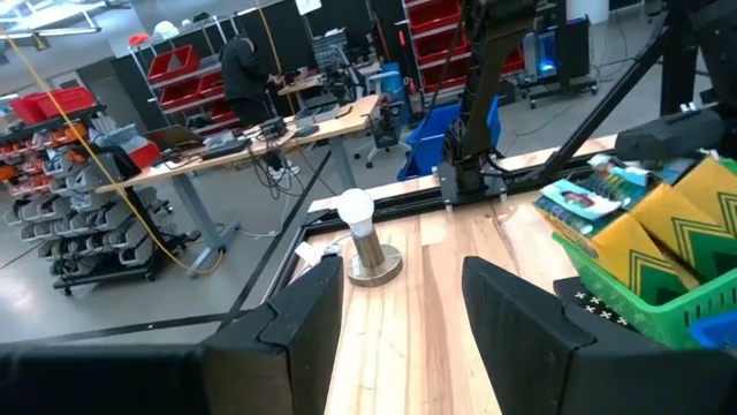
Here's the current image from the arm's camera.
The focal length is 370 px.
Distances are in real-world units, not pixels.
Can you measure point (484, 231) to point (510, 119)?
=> Roughly 3218 millimeters in a straight line.
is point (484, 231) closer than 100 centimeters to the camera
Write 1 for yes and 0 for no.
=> 1
